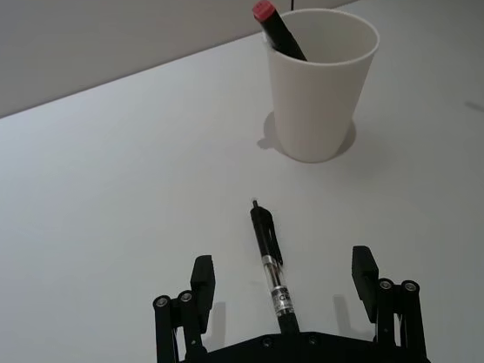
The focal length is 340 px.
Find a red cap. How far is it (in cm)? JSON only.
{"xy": [264, 10], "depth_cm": 21.7}
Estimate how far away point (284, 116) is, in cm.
29.3
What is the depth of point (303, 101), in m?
0.26
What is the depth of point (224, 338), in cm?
21.9
